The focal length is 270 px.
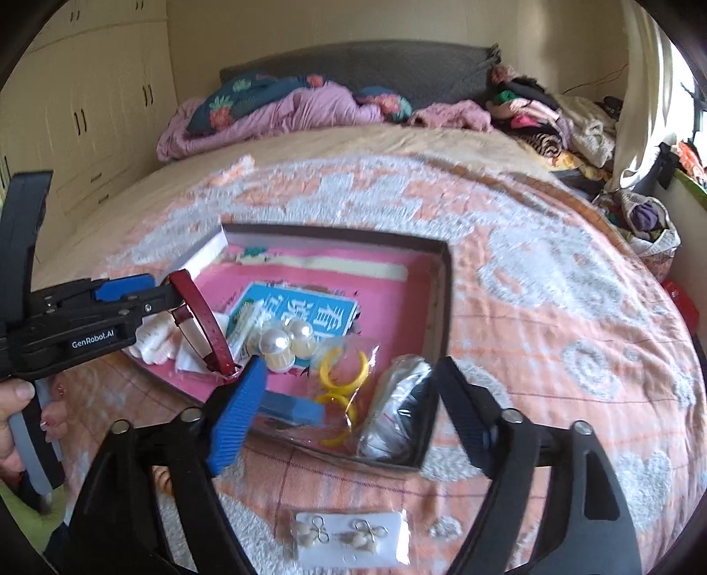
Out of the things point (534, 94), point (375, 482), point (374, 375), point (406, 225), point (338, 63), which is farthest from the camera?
point (338, 63)

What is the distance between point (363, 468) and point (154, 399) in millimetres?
191

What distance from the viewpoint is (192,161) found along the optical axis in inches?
42.47

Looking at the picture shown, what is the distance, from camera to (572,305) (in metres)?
0.227

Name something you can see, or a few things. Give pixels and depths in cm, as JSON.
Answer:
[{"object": "quilt", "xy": [551, 309], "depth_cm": 22.6}, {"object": "silver packet", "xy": [397, 407], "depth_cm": 14.8}, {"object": "box", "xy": [446, 309], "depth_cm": 20.4}]

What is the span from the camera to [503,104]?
1077 millimetres

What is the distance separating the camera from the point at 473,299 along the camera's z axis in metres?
0.250

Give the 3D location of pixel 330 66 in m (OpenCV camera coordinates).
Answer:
(-0.148, -1.565, 1.419)

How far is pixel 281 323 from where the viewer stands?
8.06 inches

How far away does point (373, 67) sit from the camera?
1378 millimetres

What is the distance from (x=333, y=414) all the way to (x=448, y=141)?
98.5 cm

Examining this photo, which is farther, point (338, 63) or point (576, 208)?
point (338, 63)

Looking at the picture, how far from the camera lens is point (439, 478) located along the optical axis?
0.444ft

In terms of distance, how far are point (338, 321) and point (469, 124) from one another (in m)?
1.281

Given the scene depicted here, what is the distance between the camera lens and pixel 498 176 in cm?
50.0

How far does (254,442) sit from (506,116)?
170.2 cm

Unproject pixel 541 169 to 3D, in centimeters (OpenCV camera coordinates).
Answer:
(58.5, -37.1, 62.3)

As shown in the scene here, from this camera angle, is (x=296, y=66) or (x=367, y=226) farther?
(x=296, y=66)
